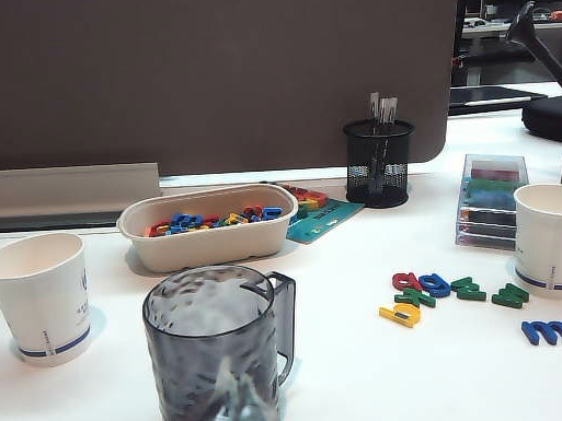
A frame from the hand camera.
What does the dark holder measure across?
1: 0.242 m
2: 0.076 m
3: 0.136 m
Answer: 2
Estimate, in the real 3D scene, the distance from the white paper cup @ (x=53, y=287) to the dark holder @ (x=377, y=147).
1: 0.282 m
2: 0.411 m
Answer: 2
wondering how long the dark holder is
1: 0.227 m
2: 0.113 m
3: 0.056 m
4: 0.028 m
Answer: 2
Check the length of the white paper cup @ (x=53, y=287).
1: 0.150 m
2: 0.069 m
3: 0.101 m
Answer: 3
